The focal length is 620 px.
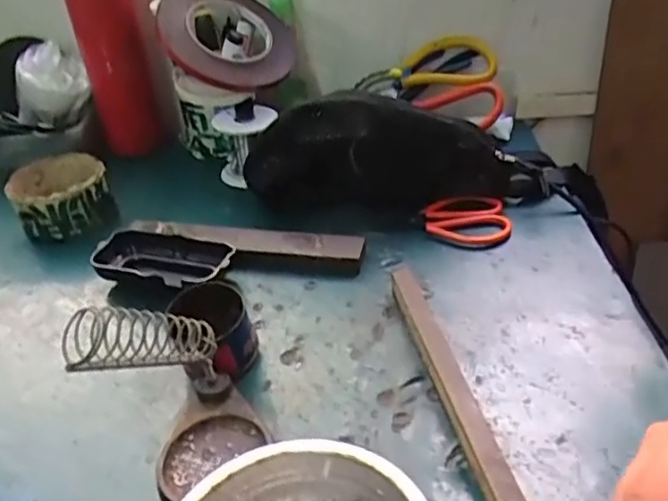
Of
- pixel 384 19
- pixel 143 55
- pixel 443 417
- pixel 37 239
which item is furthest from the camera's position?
pixel 384 19

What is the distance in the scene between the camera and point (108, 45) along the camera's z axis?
0.604 metres

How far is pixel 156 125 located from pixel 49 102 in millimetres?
101

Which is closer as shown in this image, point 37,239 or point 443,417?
point 443,417

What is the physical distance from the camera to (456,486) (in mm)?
343

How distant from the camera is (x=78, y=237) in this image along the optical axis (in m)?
0.566

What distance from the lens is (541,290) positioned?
0.457 meters

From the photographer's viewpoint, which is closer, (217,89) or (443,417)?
(443,417)

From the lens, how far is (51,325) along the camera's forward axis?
18.63 inches

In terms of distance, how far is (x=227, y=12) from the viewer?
24.19 inches

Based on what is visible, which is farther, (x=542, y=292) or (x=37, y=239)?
(x=37, y=239)

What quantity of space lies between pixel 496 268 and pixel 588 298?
7.5cm

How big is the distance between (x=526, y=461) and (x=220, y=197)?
0.391 m

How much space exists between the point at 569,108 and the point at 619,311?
0.913 feet

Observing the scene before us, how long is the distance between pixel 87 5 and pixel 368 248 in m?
0.347

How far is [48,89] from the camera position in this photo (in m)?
0.622

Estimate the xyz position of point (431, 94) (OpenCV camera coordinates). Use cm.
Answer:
(9.6, -15.3, 59.9)

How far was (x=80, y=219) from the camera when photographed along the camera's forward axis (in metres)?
0.557

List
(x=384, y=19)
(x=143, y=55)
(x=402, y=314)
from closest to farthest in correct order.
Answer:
(x=402, y=314), (x=143, y=55), (x=384, y=19)

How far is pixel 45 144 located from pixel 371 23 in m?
0.374

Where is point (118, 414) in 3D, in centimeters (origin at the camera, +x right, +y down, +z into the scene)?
(-13.7, 10.5, 40.3)

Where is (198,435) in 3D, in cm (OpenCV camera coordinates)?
(-8.2, 11.2, 38.1)

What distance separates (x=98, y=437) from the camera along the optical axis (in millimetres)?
393
